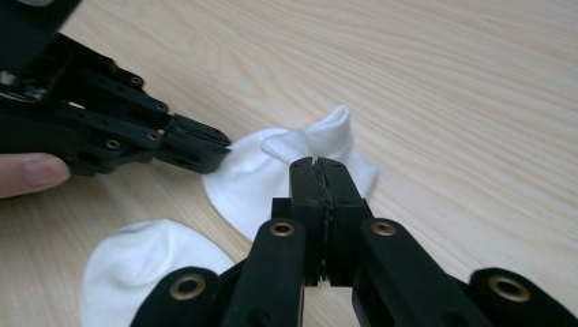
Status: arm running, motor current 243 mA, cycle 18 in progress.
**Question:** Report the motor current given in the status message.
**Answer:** 243 mA

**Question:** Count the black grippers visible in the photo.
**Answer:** Two

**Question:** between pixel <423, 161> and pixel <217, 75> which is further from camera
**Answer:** Pixel <217, 75> is the farther one.

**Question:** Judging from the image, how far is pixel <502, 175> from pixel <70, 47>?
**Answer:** Best guess: 25.8 cm.

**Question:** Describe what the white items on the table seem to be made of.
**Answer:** They seem to be made of soft fabric.

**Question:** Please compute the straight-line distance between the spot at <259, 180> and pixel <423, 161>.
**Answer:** roughly 10.6 cm

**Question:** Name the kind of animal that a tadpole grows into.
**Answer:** A tadpole grows into a frog or a toad.

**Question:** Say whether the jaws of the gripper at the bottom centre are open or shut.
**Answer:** Shut or nearly shut

